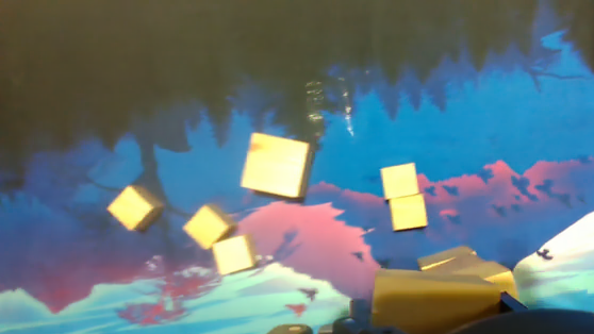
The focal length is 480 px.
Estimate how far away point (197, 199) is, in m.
0.474
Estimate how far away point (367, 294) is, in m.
0.470
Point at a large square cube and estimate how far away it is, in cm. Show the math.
Position in the image: (278, 159)
Opposite edges: (246, 159), (308, 172)
Span in the image = √((308 − 246)² + (172 − 159)²) = 63 px
Actual span ≈ 5.5 cm
Depth = focal length × actual span ÷ span in the image = 480 × 5.5 ÷ 63 = 41.9 cm
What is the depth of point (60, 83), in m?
0.476
